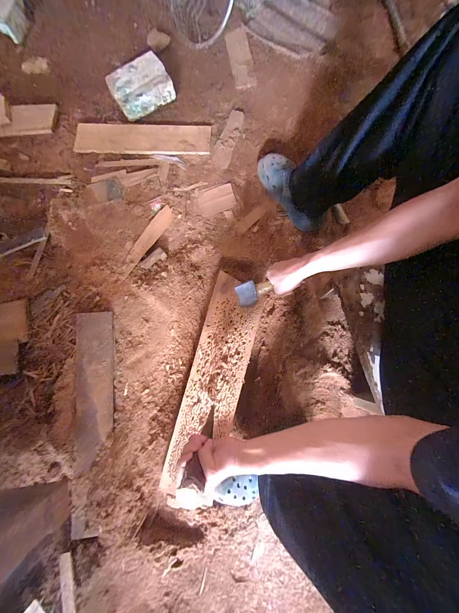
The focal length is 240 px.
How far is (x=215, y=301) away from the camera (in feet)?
1.881

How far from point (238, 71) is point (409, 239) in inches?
32.60

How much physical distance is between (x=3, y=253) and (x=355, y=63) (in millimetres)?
1292

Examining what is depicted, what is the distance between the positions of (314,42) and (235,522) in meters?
1.450

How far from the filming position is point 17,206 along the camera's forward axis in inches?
27.41

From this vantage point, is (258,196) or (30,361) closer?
(30,361)

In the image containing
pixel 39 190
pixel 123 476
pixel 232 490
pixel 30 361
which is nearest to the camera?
pixel 232 490

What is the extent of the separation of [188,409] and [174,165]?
0.686m

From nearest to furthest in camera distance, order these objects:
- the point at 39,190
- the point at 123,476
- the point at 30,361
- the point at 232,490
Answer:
the point at 232,490
the point at 123,476
the point at 30,361
the point at 39,190

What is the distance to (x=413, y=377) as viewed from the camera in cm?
44.2

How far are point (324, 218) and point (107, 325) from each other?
0.665 meters

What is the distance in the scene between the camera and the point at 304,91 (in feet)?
2.578

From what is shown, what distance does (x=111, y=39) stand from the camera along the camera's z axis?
798mm

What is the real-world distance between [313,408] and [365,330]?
0.789 feet

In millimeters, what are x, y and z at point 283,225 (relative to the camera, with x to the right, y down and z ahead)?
(161, -244, 714)

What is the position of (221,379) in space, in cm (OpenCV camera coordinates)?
(-1.8, 16.7, 54.5)

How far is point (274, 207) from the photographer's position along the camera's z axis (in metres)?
0.719

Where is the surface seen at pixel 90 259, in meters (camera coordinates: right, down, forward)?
(-0.389, -0.132, 0.665)

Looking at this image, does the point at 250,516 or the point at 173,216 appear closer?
the point at 250,516

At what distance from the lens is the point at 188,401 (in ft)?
1.769

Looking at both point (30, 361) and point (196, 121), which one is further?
point (196, 121)

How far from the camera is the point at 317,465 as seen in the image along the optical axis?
1.050ft

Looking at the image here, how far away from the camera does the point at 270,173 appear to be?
0.688 metres
